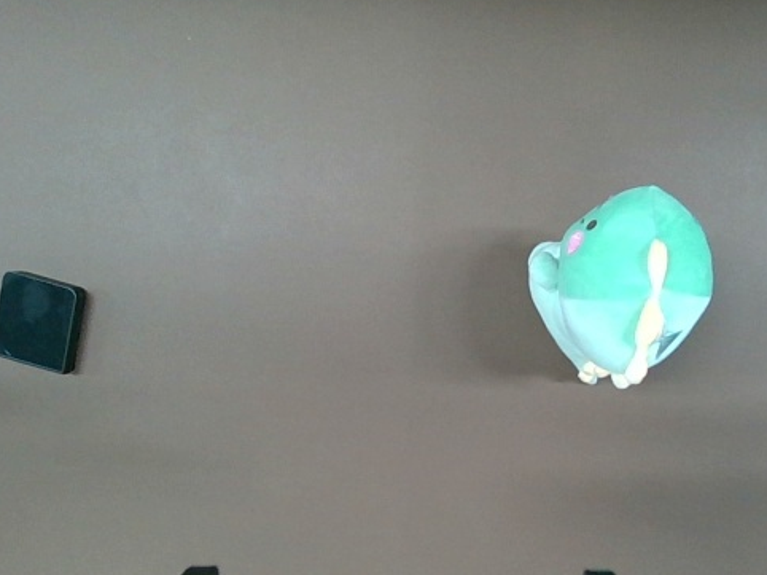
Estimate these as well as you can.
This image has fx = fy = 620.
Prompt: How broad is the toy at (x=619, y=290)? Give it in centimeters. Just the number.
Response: 10.8

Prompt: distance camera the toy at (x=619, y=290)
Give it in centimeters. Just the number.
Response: 39.8

